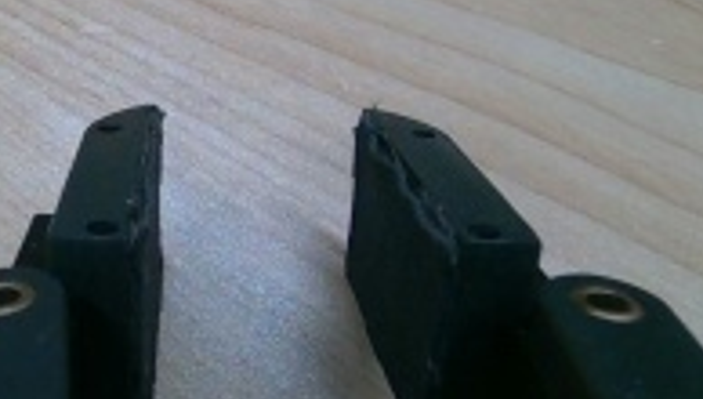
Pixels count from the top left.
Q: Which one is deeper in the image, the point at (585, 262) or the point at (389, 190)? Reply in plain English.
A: The point at (585, 262) lies farther out.
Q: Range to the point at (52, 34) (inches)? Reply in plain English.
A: 5.0 inches, roughly.
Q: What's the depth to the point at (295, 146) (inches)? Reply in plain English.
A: It's roughly 4.8 inches from the lens.
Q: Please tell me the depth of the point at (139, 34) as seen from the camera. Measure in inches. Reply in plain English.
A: 5.1 inches or so.
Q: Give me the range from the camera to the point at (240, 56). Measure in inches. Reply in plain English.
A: It's roughly 5.1 inches from the lens.
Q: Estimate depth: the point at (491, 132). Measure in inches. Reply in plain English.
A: The camera is 5.1 inches from the point at (491, 132).
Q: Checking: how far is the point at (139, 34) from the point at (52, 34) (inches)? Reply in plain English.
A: ~0.6 inches
